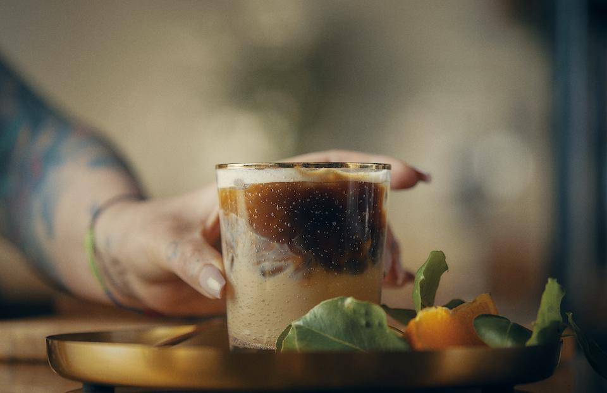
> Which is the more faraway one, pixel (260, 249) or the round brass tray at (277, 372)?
Pixel (260, 249), I'd say.
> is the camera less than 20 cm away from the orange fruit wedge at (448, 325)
Nope
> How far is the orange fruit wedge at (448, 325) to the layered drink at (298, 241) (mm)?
Estimated: 87 mm.
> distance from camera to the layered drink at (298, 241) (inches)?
The camera is 18.3 in from the layered drink at (298, 241).
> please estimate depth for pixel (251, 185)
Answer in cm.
Around 47.0 cm.
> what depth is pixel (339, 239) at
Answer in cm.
Roughly 46.8 cm.
